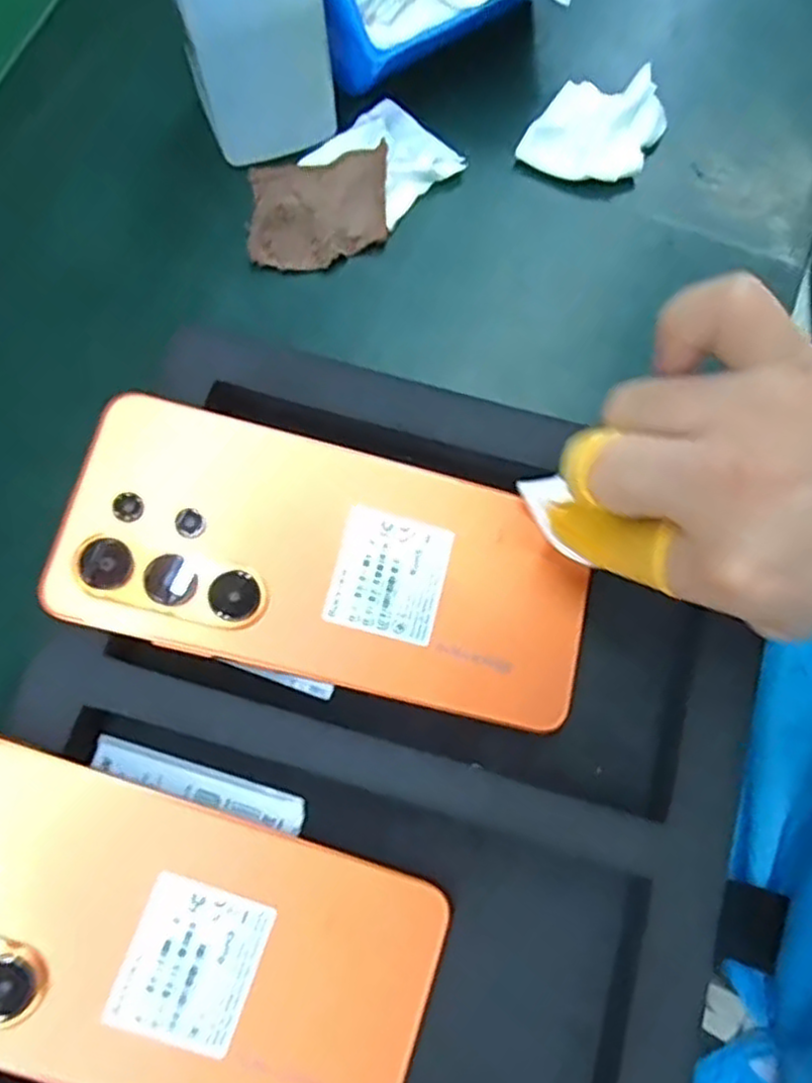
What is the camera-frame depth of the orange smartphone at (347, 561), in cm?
24.2
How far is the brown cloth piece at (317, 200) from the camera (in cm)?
31.1
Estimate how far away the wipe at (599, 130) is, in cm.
32.4
